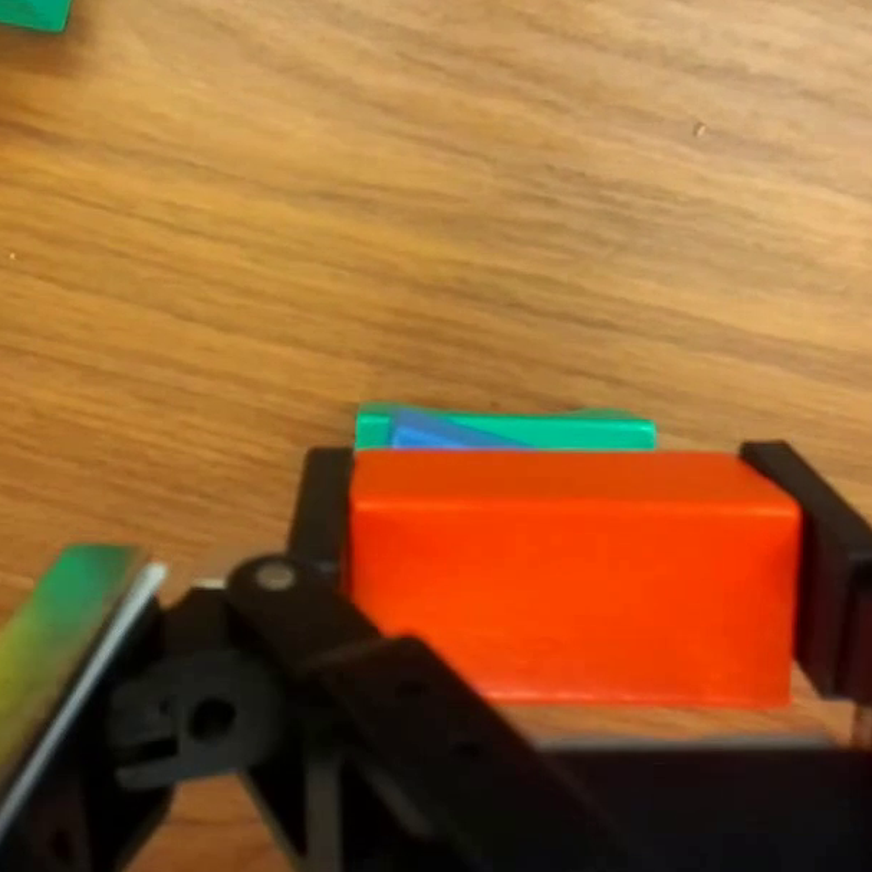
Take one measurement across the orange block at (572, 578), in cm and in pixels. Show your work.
Actual span ≈ 3.6 cm
Endpoints: (570, 704), (576, 452)
Span in pixels = √((576 − 570)² + (704 − 452)²) = 252 px
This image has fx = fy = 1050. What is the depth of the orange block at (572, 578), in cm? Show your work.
Distance = focal length × actual span / span in pixels = 1050 × 3.6 / 252 = 15.0 cm
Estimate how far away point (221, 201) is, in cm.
24.2
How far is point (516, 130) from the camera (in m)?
0.24
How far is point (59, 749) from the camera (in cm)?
9.2
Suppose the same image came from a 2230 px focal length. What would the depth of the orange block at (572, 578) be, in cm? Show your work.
Distance = focal length × actual span / span in pixels = 2230 × 3.6 / 252 = 31.9 cm
